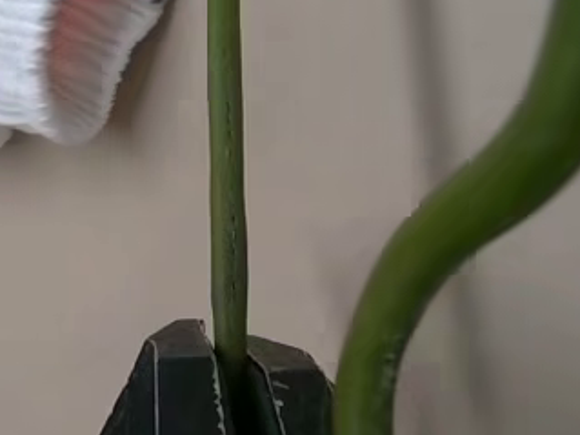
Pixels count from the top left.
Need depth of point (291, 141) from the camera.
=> It's roughly 13.1 cm from the lens.
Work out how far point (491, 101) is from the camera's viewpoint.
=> Estimated at 11.9 cm.
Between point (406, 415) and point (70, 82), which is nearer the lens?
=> That would be point (406, 415).
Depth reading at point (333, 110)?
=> I'd estimate 12.8 cm.
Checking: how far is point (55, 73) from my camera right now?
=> Maybe 14.6 cm.
